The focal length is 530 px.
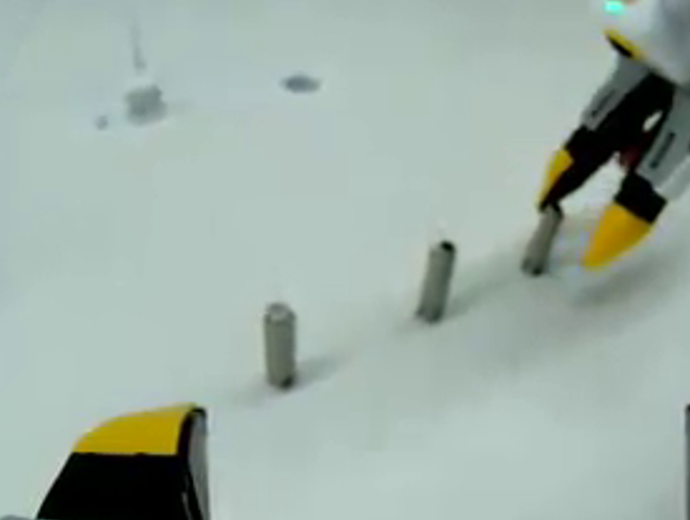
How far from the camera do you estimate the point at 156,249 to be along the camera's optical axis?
0.348m

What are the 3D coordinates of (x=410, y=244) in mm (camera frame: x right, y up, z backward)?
(46, 10, -373)

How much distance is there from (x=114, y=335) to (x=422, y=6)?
71.8cm

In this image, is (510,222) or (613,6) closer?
(613,6)

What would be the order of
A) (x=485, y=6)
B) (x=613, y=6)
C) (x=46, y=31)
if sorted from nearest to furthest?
(x=613, y=6)
(x=46, y=31)
(x=485, y=6)

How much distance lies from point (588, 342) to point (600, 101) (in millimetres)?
162

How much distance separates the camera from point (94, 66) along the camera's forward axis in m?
0.529

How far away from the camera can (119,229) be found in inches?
14.08

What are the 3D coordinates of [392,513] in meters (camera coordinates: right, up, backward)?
(0.018, -0.123, -0.237)

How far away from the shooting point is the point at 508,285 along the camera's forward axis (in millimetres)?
352

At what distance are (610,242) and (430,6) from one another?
0.639m

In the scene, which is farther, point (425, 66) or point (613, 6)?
point (425, 66)

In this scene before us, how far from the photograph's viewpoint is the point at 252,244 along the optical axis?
0.361m

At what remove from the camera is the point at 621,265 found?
1.215ft

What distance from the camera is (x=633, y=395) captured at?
28.5 centimetres

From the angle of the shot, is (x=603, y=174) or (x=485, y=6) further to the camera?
(x=485, y=6)

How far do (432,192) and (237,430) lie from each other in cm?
24.8

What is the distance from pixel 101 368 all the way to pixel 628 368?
0.315m

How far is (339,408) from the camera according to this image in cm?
27.9

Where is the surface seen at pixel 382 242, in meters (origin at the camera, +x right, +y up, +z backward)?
(0.026, 0.012, -0.373)

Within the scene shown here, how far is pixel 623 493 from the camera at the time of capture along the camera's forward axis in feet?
0.785

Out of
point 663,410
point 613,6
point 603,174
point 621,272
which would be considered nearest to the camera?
point 613,6

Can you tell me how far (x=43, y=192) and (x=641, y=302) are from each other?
0.460 m
